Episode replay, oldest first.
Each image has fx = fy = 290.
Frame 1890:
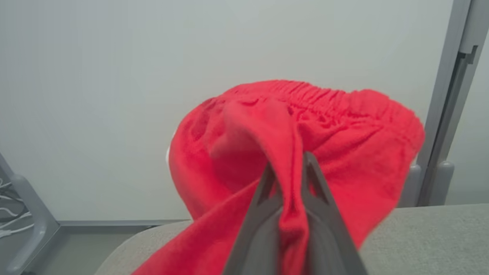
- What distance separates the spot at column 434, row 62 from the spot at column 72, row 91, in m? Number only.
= 0.66
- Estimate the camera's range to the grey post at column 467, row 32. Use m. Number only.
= 0.44
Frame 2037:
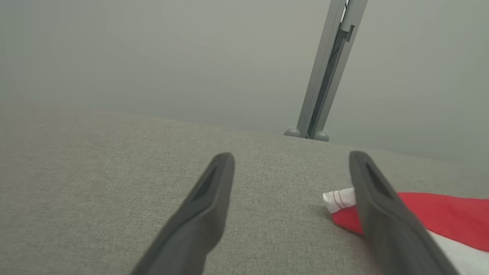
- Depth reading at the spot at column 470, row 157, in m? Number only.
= 0.69
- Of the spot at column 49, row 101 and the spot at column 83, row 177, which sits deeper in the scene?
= spot at column 49, row 101
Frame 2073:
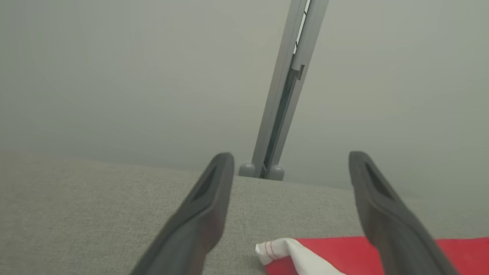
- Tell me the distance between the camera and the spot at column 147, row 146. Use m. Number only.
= 0.68
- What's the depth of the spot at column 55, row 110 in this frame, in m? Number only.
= 0.64
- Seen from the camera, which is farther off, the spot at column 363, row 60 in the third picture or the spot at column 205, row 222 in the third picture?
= spot at column 363, row 60 in the third picture
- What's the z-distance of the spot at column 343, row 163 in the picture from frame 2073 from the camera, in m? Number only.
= 0.72
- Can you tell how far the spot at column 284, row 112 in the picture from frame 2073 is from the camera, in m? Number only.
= 0.67
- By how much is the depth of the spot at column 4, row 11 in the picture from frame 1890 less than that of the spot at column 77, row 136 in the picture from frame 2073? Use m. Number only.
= 0.14
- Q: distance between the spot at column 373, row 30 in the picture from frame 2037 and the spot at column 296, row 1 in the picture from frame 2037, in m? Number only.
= 0.18
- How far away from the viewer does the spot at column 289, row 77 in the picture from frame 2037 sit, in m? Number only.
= 0.63
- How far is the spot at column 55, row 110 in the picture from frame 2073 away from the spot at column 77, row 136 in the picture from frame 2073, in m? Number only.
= 0.06
